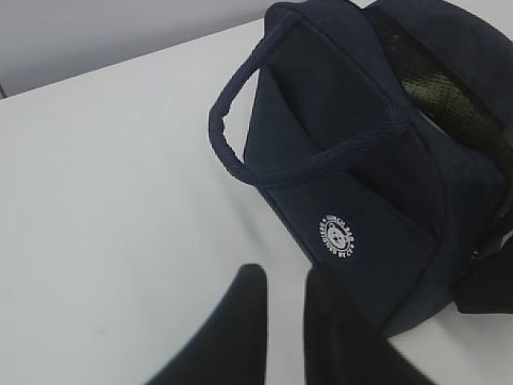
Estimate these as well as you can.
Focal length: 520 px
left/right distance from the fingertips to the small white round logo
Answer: Right by 1.5 inches
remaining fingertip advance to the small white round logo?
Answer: Roughly 8.7 inches
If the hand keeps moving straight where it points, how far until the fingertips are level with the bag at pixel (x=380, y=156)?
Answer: Roughly 7.1 inches
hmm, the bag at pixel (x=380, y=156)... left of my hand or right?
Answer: Right
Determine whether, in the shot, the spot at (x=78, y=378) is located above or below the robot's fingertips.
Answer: Below
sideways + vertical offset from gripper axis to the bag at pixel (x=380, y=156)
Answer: Right by 2.2 inches, down by 1.2 inches
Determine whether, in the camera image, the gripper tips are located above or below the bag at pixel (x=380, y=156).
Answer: Below
